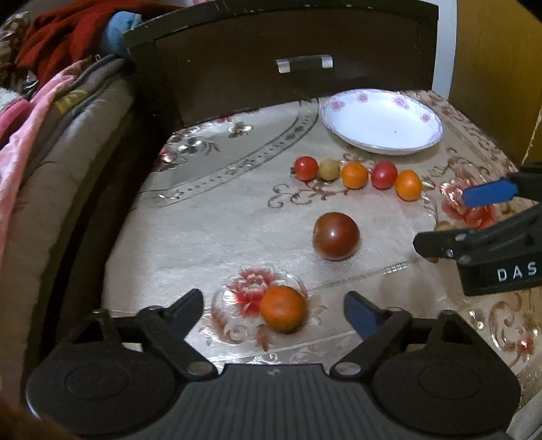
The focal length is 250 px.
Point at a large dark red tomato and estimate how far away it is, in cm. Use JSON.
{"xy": [335, 234], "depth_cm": 20.1}
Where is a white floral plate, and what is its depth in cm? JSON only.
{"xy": [377, 121], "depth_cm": 33.3}
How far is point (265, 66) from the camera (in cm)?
33.7
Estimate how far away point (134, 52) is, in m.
0.273
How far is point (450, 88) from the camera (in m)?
0.706
